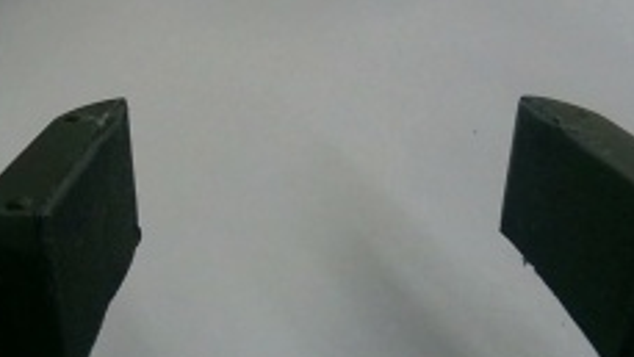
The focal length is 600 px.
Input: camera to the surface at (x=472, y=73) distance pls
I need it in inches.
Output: 7.5 inches
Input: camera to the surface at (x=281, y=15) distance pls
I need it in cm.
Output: 22.1 centimetres
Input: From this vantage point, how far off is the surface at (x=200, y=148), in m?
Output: 0.192 metres
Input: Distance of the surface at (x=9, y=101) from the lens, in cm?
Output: 22.2 centimetres
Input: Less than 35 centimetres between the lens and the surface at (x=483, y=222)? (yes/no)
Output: Yes
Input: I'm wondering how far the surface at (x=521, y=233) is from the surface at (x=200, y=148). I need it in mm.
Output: 115 millimetres
